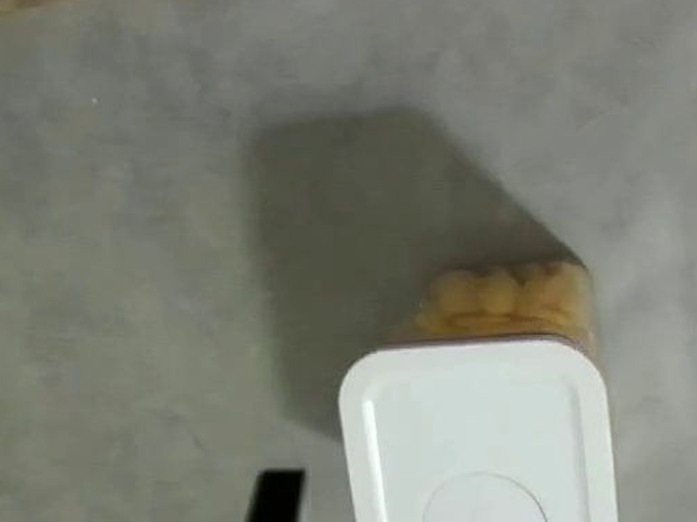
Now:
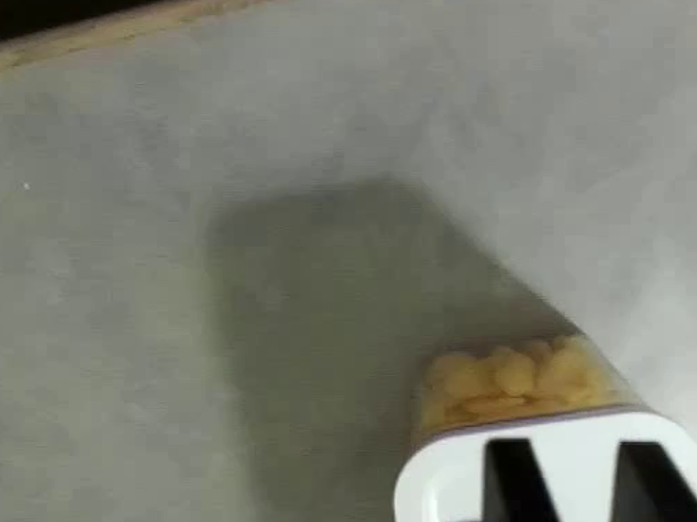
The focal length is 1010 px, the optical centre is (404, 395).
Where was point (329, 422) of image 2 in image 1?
[348, 325]
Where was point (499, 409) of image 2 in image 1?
[483, 325]
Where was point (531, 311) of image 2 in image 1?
[531, 235]
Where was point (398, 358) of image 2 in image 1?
[410, 272]
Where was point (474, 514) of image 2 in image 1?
[407, 417]
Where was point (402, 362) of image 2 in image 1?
[413, 276]
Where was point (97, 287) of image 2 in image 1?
[152, 193]
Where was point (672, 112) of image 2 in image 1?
[673, 52]
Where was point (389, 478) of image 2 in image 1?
hidden
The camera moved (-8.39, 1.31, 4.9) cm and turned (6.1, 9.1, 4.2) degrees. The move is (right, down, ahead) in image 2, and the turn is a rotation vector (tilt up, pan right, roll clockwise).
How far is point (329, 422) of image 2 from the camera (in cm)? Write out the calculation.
Same point in image 1: (348, 325)
Lens distortion: small
Corrected for the turn = (348, 325) rotated by (-6.1, -9.1, -4.2) degrees = (183, 443)
Shift in x = 183 - 329 = -146 px
Pixels from centre = 183 - 404 = -221 px
Depth = (focal length * move right - pixels from centre * move ahead) / shift = (1010 * (-8.39) - (-221) * 4.9) / (-146) = (-8473.9 - (-1082.9)) / (-146) = -7391 / (-146) = 50.6 cm
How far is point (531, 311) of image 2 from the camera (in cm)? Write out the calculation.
Same point in image 1: (531, 235)
Lens distortion: small
Corrected for the turn = (531, 235) rotated by (-6.1, -9.1, -4.2) degrees = (361, 342)
Shift in x = 361 - 531 = -170 px
Pixels from centre = 361 - 404 = -43 px
Depth = (focal length * move right - pixels from centre * move ahead) / shift = (1010 * (-8.39) - (-43) * 4.9) / (-170) = (-8473.9 - (-210.7)) / (-170) = -8263.2 / (-170) = 48.6 cm
